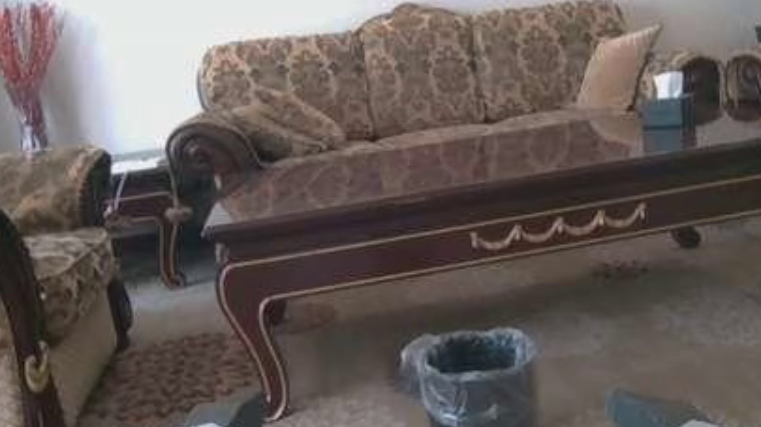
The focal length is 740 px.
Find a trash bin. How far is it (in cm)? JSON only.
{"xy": [476, 386], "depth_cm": 131.7}
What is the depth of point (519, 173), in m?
1.79
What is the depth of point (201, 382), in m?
2.10
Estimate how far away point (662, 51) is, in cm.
395.3
